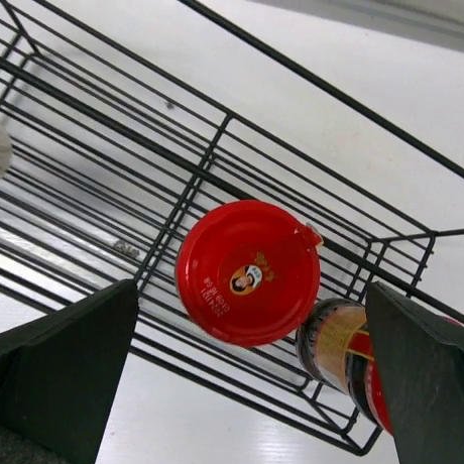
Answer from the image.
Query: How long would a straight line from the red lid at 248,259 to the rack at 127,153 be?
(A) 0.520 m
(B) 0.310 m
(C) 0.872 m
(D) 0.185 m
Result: (B)
